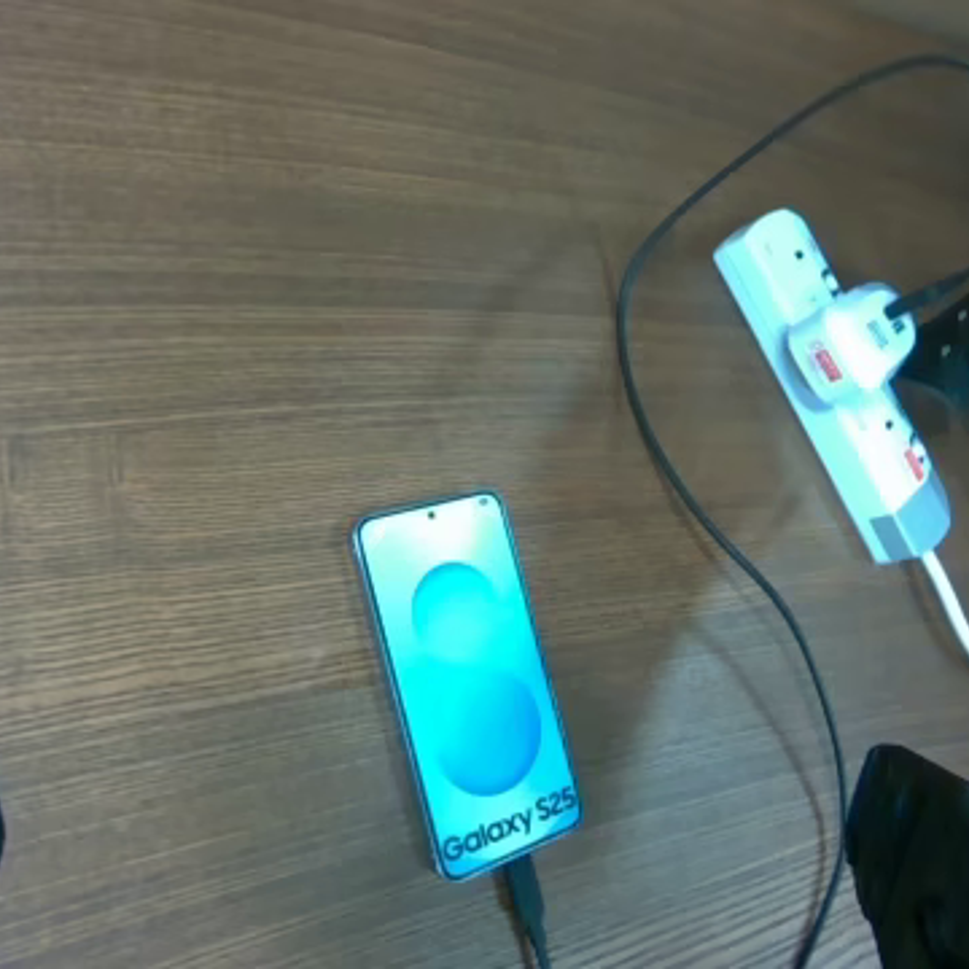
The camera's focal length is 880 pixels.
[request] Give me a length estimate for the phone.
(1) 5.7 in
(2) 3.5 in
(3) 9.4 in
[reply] (1)
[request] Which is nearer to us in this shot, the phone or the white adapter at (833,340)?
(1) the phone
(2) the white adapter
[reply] (1)
